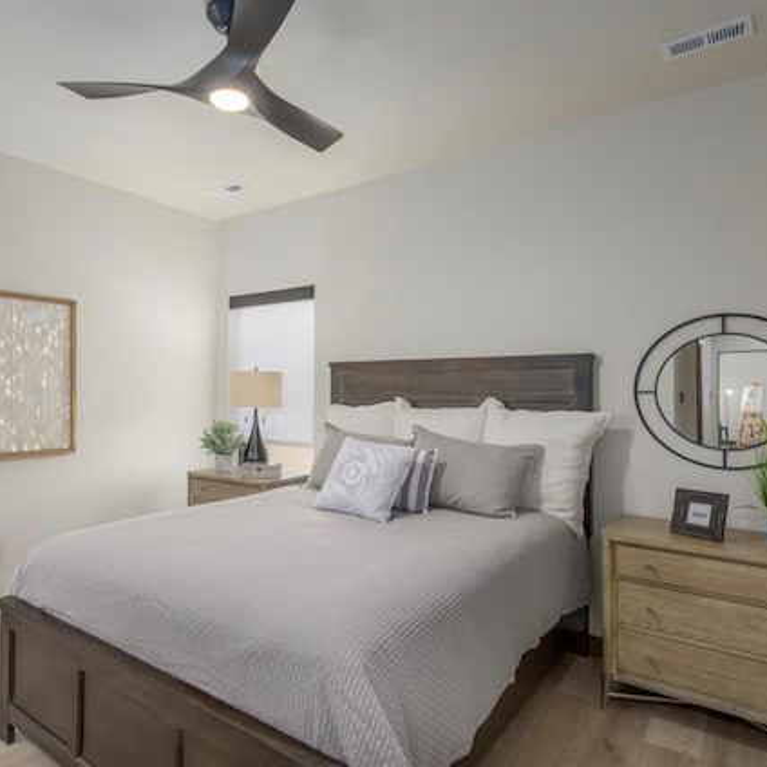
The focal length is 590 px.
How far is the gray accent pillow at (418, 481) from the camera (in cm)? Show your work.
Endpoints: (422, 449), (410, 513)
Actual size ≈ 28.7 cm
Apparent size = √((422 - 410)² + (513 - 449)²) = 65 px
Depth = focal length · actual size / apparent size = 590 · 28.7 / 65 = 260.5 cm
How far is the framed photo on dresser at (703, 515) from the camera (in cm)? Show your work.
Endpoints: (672, 511), (727, 518)
Actual size ≈ 22.0 cm
Apparent size = √((727 - 672)² + (518 - 511)²) = 55 px
Depth = focal length · actual size / apparent size = 590 · 22.0 / 55 = 236.0 cm
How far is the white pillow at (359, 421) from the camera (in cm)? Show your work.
Endpoints: (323, 419), (392, 419)
Actual size ≈ 39.7 cm
Apparent size = 392 - 323 = 69 px
Depth = focal length · actual size / apparent size = 590 · 39.7 / 69 = 339.5 cm
